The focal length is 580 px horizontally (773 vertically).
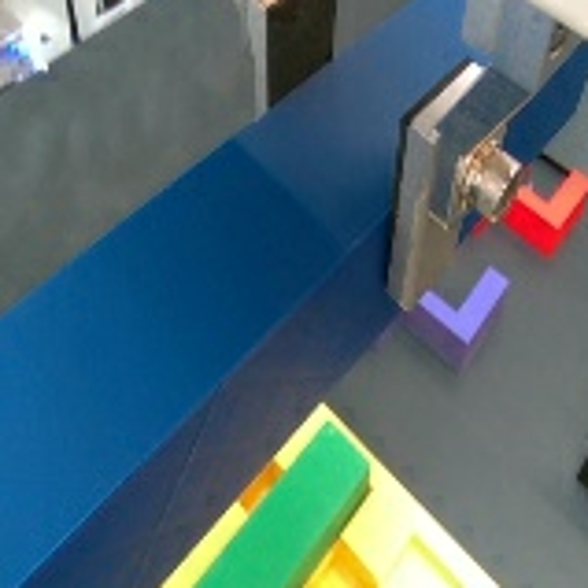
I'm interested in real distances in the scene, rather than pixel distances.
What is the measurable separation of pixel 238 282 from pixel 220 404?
2.2 centimetres

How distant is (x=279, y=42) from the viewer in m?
0.15

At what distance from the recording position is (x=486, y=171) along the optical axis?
0.403 ft

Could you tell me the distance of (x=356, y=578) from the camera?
37.3cm

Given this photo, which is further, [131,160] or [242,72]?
[242,72]

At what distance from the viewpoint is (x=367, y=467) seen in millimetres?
355

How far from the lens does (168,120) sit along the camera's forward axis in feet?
1.57

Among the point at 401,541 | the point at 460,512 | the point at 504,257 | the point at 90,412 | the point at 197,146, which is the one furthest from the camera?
the point at 504,257

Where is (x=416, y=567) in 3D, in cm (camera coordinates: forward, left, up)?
(35.9, -7.7, -13.0)

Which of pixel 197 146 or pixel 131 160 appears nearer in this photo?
pixel 131 160

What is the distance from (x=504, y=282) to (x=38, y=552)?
45.5 cm

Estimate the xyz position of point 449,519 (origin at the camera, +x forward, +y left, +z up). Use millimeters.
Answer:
(420, -115, -125)

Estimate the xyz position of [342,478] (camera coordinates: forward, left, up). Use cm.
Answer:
(35.1, -3.0, -8.5)

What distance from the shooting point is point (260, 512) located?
342 mm

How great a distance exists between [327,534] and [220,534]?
0.07 meters

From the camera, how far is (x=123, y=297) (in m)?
0.13

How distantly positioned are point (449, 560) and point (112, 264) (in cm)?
29.1

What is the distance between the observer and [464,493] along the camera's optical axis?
43.0cm

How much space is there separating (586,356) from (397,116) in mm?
405

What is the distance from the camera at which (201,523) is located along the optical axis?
0.450ft

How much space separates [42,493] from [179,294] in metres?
0.04

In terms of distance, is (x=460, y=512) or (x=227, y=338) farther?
(x=460, y=512)

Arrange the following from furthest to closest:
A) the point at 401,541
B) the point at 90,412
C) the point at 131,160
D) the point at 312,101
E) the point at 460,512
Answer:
1. the point at 131,160
2. the point at 460,512
3. the point at 401,541
4. the point at 312,101
5. the point at 90,412
